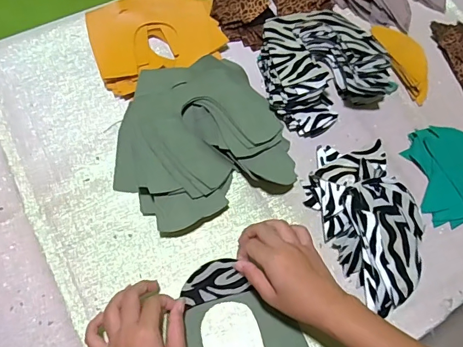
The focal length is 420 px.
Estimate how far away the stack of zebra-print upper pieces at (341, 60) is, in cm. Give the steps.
Endpoints: (259, 70), (392, 70)
True size ~ 19.1 cm
Size in the image = 392 - 259 = 133 px
Depth = focal length * true size / size in the image = 420 * 19.1 / 133 = 60.3 cm
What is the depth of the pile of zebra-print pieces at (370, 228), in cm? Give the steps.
Endpoints: (320, 145), (406, 300)
True size ~ 21.6 cm
Size in the image = sqrt((406 - 320)**2 + (300 - 145)**2) = 177 px
Depth = focal length * true size / size in the image = 420 * 21.6 / 177 = 51.3 cm
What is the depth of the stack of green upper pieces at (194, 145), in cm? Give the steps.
Endpoints: (112, 187), (281, 121)
True size ~ 23.4 cm
Size in the image = sqrt((281 - 112)**2 + (187 - 121)**2) = 181 px
Depth = focal length * true size / size in the image = 420 * 23.4 / 181 = 54.3 cm
